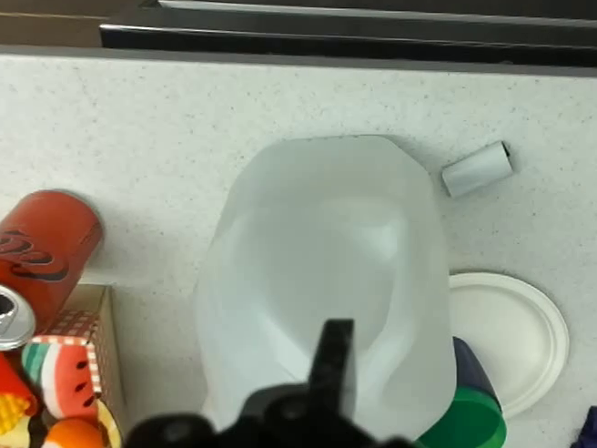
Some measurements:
**Of the spot at pixel (548, 109) and the spot at pixel (525, 413), which is a longer way from the camera?**
the spot at pixel (525, 413)

**How far away does the plate at (511, 340) sit from the point where this was shot? [mm]**
595 millimetres

**how far away is the spot at pixel (521, 371) from the camera in this shot
[mm]**
610 millimetres

**Which is at less depth: the spot at pixel (278, 212) or the spot at pixel (316, 130)?**
the spot at pixel (278, 212)

**i need the depth for the spot at pixel (583, 404)
[mm]**
630 millimetres

**Estimate how far from the lens the spot at pixel (565, 438) is. [mm]**
655 millimetres

**What's the 3D distance the spot at pixel (565, 438) to the plate at (511, 340)? [mm]**
153 millimetres

**How far does the spot at pixel (548, 109) sit from the spot at pixel (278, 212)? [mm]**
234 millimetres

